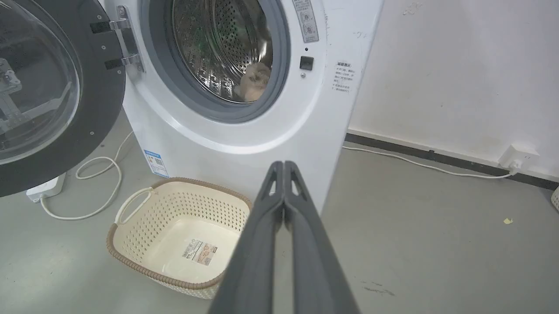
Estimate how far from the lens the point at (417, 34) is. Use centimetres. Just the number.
69.5
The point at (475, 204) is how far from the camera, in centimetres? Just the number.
75.2
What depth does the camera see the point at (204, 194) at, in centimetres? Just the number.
59.9
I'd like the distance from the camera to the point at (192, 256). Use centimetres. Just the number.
57.0
